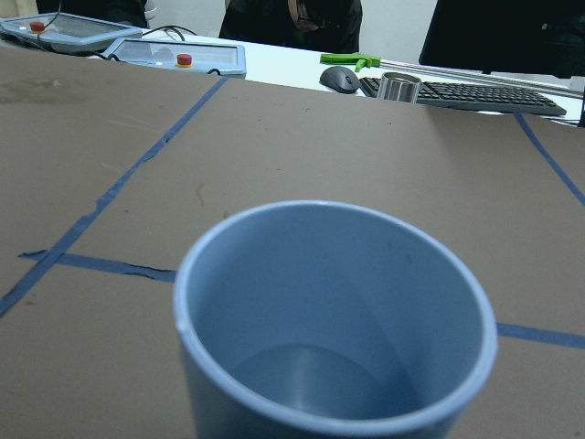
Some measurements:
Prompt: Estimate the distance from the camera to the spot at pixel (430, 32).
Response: about 59.6 cm

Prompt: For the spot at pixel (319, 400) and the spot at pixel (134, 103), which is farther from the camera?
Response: the spot at pixel (134, 103)

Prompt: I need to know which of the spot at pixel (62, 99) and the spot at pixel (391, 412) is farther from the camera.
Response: the spot at pixel (62, 99)

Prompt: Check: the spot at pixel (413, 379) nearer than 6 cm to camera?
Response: no

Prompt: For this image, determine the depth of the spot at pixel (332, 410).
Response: about 15.6 cm

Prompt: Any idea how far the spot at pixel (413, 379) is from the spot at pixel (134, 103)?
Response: about 44.7 cm

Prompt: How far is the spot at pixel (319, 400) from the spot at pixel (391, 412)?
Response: about 3.1 cm

